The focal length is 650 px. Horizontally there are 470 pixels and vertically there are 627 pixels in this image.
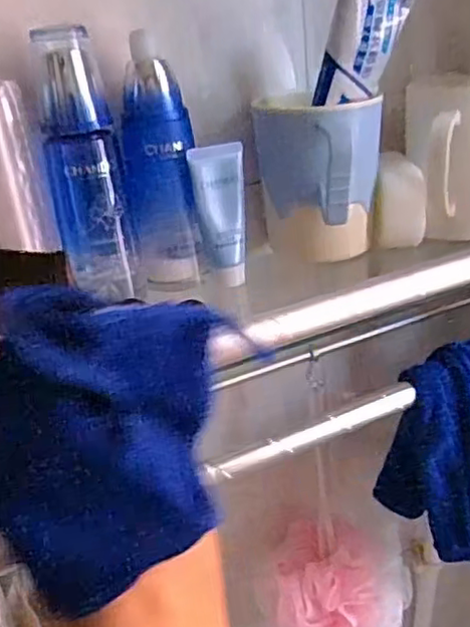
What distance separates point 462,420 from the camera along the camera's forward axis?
44.0 centimetres

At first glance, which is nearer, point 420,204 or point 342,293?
point 342,293

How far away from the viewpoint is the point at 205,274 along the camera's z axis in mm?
452

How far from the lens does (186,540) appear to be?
234 mm

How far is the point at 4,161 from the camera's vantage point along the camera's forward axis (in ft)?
1.27

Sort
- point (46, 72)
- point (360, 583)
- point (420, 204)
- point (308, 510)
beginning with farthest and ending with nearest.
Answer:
point (308, 510) > point (360, 583) > point (420, 204) > point (46, 72)

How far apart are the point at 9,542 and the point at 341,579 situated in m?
0.37

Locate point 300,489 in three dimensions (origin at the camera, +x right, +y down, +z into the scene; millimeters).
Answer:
(61, 165, 597)

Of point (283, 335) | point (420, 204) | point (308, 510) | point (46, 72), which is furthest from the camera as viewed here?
point (308, 510)

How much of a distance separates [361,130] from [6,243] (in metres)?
0.24

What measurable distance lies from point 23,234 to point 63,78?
0.09m

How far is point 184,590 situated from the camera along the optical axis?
9.73 inches

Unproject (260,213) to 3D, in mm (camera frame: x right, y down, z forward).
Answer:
(19, -73, 493)

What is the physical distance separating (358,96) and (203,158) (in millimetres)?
107

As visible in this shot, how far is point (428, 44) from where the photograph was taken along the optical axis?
1.807 ft

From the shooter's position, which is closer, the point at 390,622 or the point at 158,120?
the point at 158,120

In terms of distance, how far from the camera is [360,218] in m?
0.47

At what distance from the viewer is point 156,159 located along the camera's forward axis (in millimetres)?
420

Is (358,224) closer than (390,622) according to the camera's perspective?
Yes

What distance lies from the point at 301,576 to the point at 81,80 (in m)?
0.41

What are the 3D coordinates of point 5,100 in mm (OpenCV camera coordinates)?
(-126, -116, 377)

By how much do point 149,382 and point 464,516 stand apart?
1.022 ft

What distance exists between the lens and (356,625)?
0.51 meters
